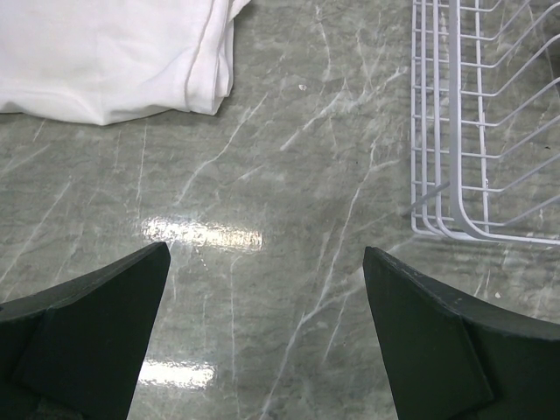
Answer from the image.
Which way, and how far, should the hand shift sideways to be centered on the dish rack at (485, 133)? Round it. 20cm right, more or less.
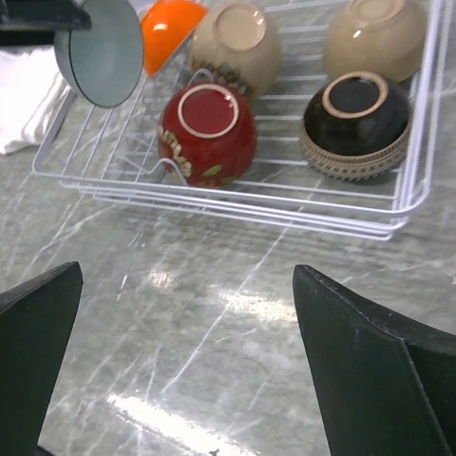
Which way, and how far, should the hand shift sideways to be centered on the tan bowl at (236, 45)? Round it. 4cm right, more or less.
